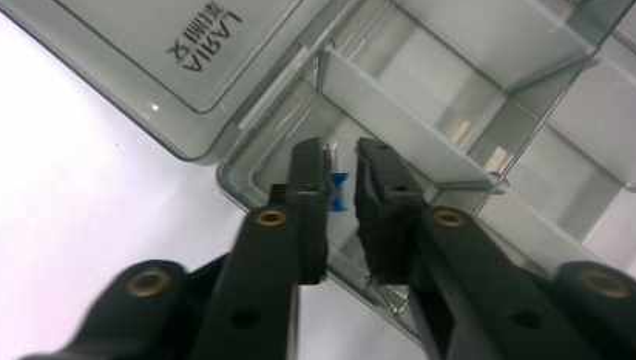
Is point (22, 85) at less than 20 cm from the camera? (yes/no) yes
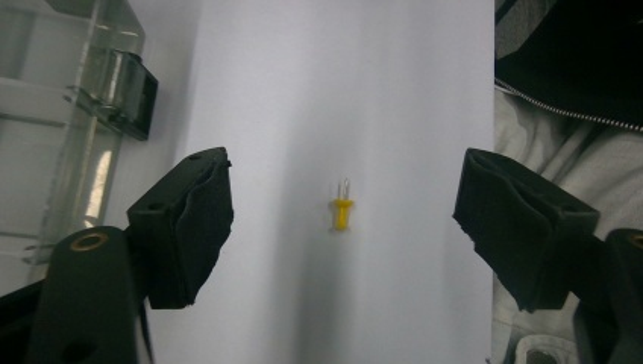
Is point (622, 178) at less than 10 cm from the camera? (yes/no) no
